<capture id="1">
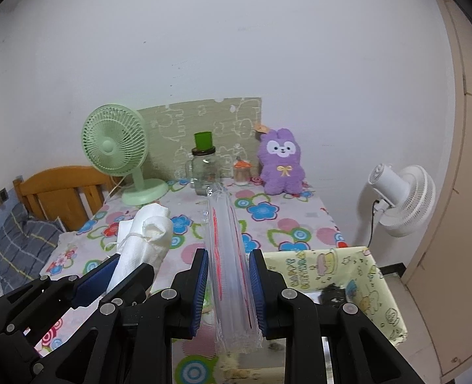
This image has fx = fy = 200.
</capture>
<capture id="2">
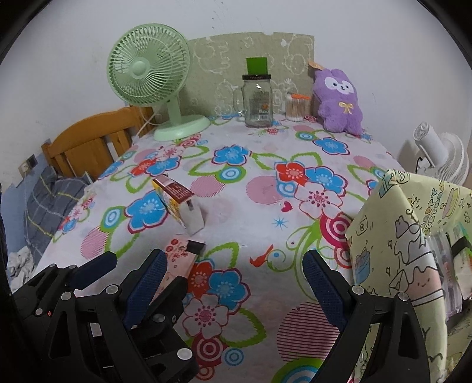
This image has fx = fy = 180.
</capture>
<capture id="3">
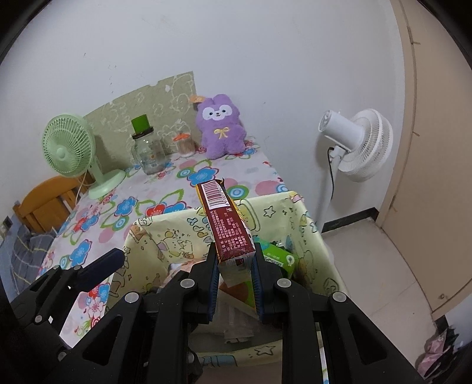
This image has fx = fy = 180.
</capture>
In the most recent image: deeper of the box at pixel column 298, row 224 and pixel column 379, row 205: pixel column 379, row 205
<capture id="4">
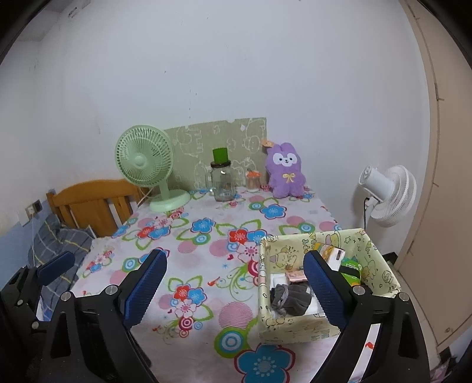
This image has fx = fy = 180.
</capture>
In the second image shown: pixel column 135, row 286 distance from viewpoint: 72 millimetres
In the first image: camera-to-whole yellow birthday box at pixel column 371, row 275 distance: 206 millimetres
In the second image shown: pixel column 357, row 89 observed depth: 410 millimetres
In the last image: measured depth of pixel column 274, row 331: 155 millimetres
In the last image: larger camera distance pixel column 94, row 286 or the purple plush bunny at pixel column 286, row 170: the purple plush bunny at pixel column 286, row 170
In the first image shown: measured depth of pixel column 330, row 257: 240 millimetres
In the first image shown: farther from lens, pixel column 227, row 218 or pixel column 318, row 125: pixel column 318, row 125
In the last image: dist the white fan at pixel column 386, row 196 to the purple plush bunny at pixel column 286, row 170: 466 millimetres
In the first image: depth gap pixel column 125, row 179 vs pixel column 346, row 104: 141 millimetres
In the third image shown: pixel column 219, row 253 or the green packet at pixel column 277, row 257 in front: pixel column 219, row 253
